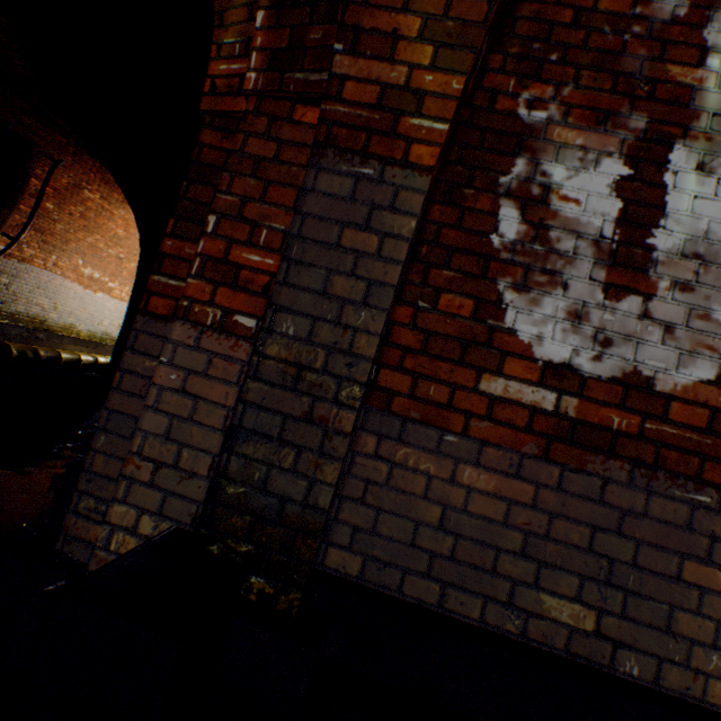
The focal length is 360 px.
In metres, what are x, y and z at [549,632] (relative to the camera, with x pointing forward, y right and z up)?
(1.32, 0.69, -1.00)

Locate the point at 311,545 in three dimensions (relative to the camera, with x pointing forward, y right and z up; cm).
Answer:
(125, -17, -64)

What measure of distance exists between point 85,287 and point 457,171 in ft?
43.7

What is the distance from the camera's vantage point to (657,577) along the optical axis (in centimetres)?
131

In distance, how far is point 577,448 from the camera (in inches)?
54.4

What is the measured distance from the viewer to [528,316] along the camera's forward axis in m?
1.45

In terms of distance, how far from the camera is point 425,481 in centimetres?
142

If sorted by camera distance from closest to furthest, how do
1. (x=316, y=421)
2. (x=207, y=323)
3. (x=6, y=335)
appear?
(x=316, y=421)
(x=207, y=323)
(x=6, y=335)

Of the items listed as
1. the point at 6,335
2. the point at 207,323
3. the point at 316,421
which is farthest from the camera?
the point at 6,335

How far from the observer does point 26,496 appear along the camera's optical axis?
3.00 metres

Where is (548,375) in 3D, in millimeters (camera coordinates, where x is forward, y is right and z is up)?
(1421, 739, -60)

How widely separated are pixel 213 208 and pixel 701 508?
2.22 meters

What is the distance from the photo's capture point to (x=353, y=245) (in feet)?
4.39

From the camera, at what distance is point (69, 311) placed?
10977 millimetres

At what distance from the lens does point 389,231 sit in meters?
1.33

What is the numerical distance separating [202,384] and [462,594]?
1285mm

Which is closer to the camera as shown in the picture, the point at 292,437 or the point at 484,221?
the point at 292,437

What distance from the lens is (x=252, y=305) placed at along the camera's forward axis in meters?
1.45

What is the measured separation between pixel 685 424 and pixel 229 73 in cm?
248

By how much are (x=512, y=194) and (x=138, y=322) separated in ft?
5.73

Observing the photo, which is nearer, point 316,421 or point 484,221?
point 316,421

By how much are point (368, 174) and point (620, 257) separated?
3.46 ft
